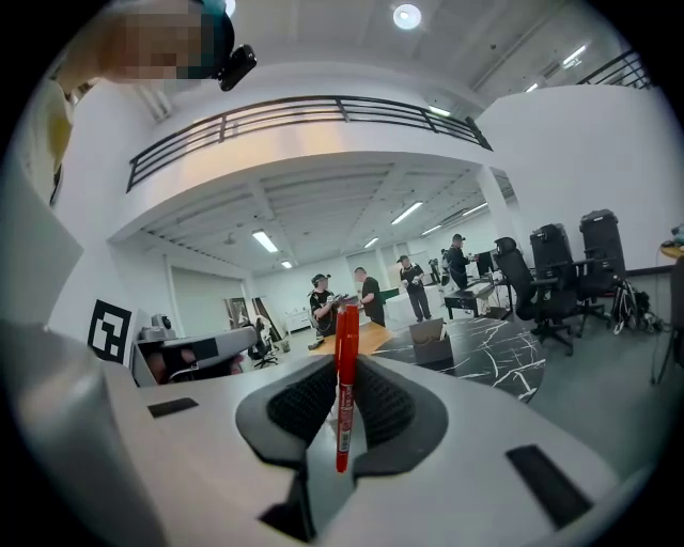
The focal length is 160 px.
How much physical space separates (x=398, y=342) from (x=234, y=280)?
5830 millimetres

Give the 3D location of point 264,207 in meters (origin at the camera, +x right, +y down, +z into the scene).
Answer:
(-1.115, -0.920, 2.006)

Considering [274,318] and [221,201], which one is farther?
[274,318]

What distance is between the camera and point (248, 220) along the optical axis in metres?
2.487

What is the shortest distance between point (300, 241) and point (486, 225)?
20.950 feet

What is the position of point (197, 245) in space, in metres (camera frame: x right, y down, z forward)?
(-2.960, -0.582, 2.540)

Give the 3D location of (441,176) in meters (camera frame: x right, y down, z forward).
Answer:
(1.975, -1.993, 2.718)

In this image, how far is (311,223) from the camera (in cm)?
356.3

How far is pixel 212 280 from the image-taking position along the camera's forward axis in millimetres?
3771

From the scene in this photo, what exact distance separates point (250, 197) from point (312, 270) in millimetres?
4396

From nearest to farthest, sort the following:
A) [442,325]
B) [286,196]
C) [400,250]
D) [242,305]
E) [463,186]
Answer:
[442,325]
[286,196]
[463,186]
[242,305]
[400,250]

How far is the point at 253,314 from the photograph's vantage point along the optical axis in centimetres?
541.5

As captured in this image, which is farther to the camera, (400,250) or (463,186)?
(400,250)

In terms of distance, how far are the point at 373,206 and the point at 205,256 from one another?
4.036m

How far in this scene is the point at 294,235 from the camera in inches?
156.26

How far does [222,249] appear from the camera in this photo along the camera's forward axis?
3207 mm

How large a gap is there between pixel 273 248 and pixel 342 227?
198.7 centimetres

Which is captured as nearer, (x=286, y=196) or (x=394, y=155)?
(x=394, y=155)

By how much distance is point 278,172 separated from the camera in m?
1.432

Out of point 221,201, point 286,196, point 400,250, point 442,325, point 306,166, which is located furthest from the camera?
point 400,250

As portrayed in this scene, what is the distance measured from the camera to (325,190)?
2.418 m

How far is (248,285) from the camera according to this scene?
216.68 inches

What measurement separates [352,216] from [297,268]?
10.897 feet
